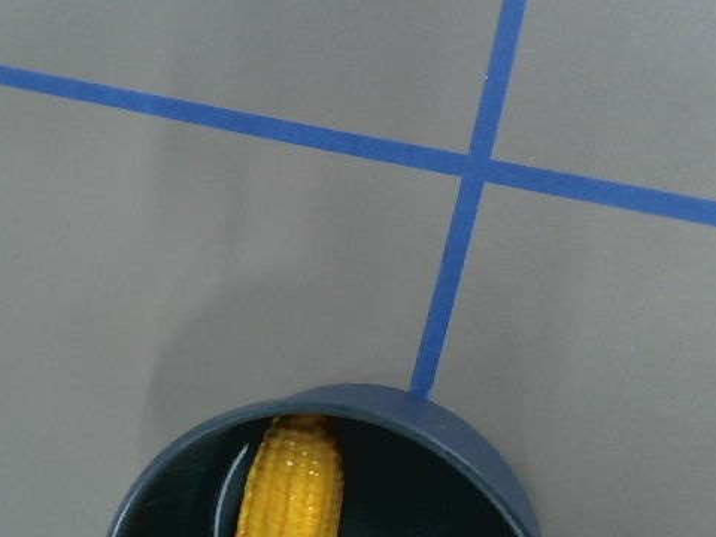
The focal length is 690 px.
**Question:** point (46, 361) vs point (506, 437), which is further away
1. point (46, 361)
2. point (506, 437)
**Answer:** 1. point (46, 361)

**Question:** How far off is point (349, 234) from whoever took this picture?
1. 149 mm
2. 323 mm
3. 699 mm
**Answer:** 2. 323 mm

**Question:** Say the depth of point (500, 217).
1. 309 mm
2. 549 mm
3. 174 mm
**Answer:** 1. 309 mm

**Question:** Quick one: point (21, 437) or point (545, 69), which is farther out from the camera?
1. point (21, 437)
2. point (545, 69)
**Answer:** 1. point (21, 437)

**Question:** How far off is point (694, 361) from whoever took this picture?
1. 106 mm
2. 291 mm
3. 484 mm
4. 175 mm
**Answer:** 2. 291 mm

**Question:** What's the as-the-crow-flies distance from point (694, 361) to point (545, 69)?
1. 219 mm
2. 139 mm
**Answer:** 2. 139 mm

